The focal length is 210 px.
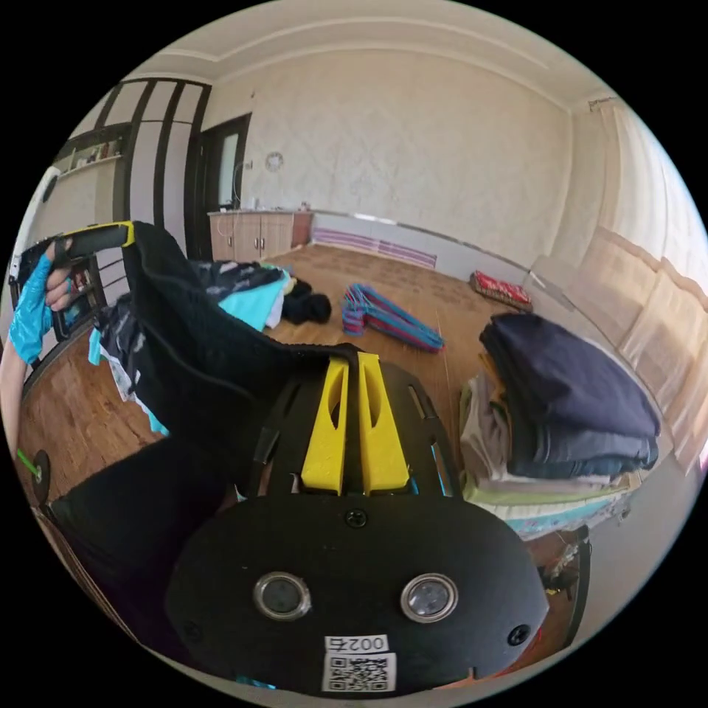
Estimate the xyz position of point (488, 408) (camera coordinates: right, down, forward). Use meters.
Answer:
(0.297, 0.116, 0.402)

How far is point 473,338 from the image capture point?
921mm

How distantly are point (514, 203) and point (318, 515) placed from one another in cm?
280.5

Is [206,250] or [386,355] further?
[206,250]

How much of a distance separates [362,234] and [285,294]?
1.831m

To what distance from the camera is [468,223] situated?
5.810 feet

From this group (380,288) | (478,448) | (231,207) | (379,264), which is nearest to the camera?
(478,448)

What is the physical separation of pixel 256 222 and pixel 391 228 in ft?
5.019

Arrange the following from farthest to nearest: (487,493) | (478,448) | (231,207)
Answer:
(231,207), (478,448), (487,493)

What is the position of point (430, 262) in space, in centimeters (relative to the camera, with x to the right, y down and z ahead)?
(83.0, -106.2, 211.0)

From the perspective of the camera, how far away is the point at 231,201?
2.185 meters

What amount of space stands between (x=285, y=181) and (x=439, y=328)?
103.42 inches

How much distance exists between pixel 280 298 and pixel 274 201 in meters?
2.386

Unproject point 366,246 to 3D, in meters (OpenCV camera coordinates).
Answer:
(0.116, -1.265, 2.176)

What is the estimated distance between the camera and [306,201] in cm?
204.8

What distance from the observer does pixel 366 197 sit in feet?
6.219

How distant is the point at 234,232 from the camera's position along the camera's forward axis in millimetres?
1973

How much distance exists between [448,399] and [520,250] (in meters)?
2.378

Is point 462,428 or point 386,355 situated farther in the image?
point 386,355

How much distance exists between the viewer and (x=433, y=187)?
5.450 ft

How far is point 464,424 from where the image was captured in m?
0.452

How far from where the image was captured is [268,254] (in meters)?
2.057

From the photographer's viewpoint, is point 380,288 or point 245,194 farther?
point 245,194
